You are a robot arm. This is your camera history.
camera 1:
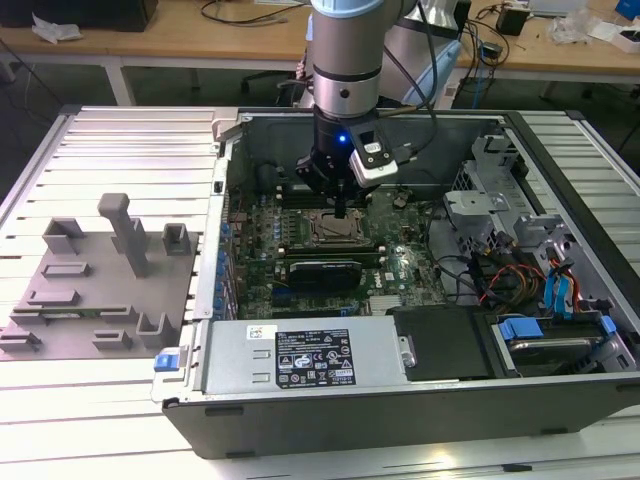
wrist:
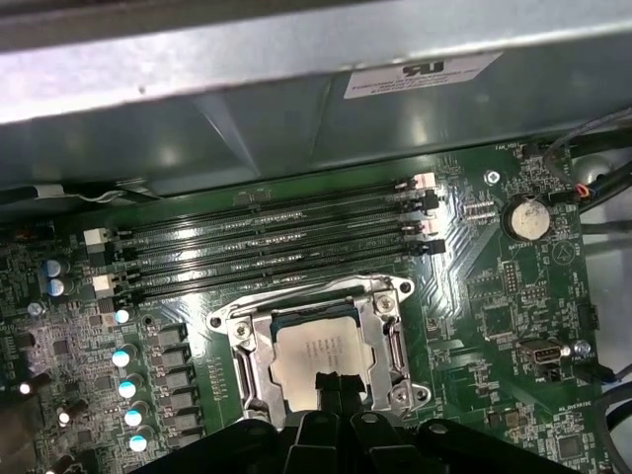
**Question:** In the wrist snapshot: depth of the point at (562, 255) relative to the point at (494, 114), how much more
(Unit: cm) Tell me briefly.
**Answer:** Just about 6.9 centimetres.

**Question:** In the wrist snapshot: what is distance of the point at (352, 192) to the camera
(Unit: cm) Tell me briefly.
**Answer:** Roughly 19.0 centimetres.

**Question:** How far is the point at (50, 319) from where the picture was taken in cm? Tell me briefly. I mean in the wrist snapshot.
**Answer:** About 18.7 centimetres from the camera.

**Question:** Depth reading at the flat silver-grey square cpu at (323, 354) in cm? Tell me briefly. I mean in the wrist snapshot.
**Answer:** Looks like 18.7 centimetres.

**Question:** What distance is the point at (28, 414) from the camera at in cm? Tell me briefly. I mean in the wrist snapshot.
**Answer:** Roughly 18.1 centimetres from the viewpoint.

